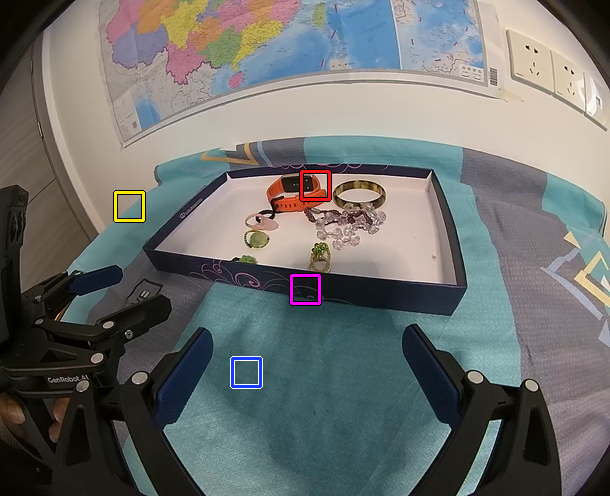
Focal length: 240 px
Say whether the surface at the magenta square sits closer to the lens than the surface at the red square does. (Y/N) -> Y
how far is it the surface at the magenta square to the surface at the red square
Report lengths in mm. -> 160 mm
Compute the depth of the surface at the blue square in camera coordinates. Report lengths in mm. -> 136 mm
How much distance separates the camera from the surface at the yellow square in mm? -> 719 mm
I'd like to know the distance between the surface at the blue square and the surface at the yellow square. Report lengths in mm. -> 940 mm
